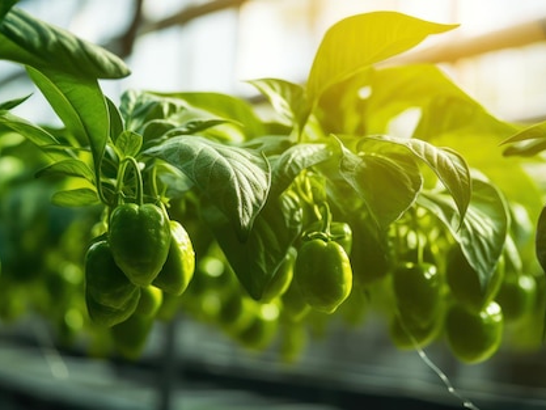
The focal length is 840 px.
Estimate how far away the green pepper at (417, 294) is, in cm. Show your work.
Opposite edges: (423, 262), (423, 327)
Actual size ≈ 4.6 cm
Size in the image = 327 - 262 = 65 px
Distance = focal length × actual size / size in the image = 840 × 4.6 / 65 = 59.4 cm
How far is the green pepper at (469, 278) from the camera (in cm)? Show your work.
Opposite edges: (445, 271), (500, 288)
Actual size ≈ 4.0 cm
Size in the image = √((500 - 445)² + (288 - 271)²) = 58 px
Distance = focal length × actual size / size in the image = 840 × 4.0 / 58 = 57.9 cm
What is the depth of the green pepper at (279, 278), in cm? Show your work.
Opposite edges: (294, 250), (262, 303)
Actual size ≈ 4.1 cm
Size in the image = √((294 - 262)² + (303 - 250)²) = 62 px
Distance = focal length × actual size / size in the image = 840 × 4.1 / 62 = 55.5 cm
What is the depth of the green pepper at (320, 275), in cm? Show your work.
Opposite edges: (323, 238), (323, 312)
Actual size ≈ 4.5 cm
Size in the image = 312 - 238 = 74 px
Distance = focal length × actual size / size in the image = 840 × 4.5 / 74 = 51.1 cm
